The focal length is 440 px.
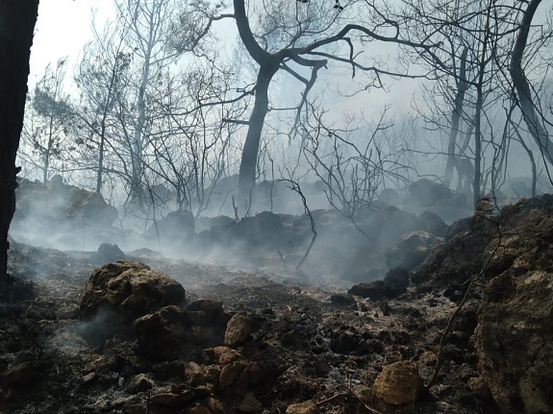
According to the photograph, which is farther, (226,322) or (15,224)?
(15,224)

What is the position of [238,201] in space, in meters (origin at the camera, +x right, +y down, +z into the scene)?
(-0.93, -0.14, 10.72)

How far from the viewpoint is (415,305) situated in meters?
3.42

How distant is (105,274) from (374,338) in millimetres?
1951

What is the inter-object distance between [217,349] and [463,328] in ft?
4.65

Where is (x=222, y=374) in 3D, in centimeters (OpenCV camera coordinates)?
(-27, 84, 221)

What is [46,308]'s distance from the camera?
316 cm

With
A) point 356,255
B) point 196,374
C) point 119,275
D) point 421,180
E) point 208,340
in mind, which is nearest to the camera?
point 196,374

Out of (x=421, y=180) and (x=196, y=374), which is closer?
(x=196, y=374)

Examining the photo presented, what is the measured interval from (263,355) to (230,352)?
7.4 inches

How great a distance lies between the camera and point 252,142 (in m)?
10.2

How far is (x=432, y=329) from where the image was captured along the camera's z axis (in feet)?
9.08

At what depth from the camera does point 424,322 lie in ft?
9.65

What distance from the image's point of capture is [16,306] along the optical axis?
308 cm

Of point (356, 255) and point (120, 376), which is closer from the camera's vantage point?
point (120, 376)

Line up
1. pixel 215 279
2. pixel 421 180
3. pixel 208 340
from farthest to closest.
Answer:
pixel 421 180 > pixel 215 279 > pixel 208 340

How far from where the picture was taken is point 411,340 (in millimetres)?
2637

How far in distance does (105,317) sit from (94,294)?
0.85 ft

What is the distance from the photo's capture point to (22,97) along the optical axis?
11.5ft

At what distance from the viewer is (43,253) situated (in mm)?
5210

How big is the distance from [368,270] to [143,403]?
15.7 ft

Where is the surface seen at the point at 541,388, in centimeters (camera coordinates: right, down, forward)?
(102, 70, 165)

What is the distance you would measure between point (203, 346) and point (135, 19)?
1847 cm
